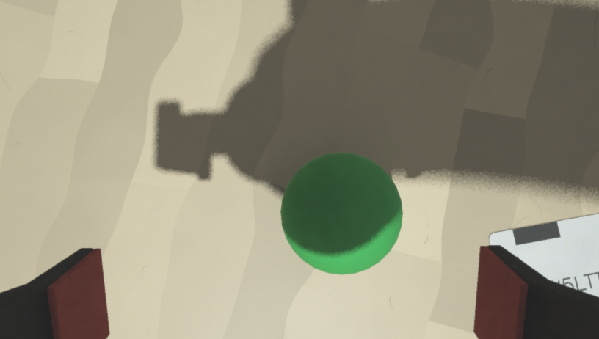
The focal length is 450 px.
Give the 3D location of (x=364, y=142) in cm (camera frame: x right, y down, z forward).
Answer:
(3.2, -1.3, 22.4)

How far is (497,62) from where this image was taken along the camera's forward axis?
227mm

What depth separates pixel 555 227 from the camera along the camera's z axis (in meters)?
0.217

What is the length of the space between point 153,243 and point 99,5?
0.126m

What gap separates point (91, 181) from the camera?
0.225 meters

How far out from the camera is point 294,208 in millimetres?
178

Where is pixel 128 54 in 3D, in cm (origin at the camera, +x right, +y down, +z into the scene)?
(-8.8, -5.9, 23.2)

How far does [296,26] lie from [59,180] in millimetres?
142

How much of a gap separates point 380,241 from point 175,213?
10.4 centimetres

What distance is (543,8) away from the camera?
23.0cm

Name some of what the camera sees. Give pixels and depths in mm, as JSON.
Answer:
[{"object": "ball", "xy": [341, 213], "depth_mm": 169}, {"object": "card", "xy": [568, 252], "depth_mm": 216}]

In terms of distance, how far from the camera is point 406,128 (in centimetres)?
22.5

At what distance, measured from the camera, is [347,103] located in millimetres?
227

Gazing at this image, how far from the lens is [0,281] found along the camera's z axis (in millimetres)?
221

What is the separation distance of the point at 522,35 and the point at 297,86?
0.385ft
